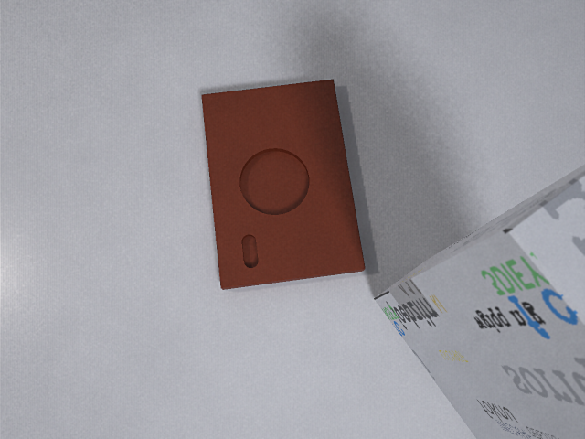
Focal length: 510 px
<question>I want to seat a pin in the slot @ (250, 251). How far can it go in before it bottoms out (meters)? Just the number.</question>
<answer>0.004</answer>
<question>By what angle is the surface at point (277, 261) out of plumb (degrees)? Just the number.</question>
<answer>90</answer>
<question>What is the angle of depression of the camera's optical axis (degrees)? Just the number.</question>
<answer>76</answer>
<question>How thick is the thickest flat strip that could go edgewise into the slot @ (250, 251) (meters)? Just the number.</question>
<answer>0.007</answer>
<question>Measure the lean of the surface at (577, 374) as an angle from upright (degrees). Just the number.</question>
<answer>0</answer>
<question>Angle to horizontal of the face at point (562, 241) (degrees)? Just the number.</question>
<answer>0</answer>
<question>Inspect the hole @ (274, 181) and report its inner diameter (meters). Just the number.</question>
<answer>0.037</answer>
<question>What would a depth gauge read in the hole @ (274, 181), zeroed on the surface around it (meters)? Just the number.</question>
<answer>0.004</answer>
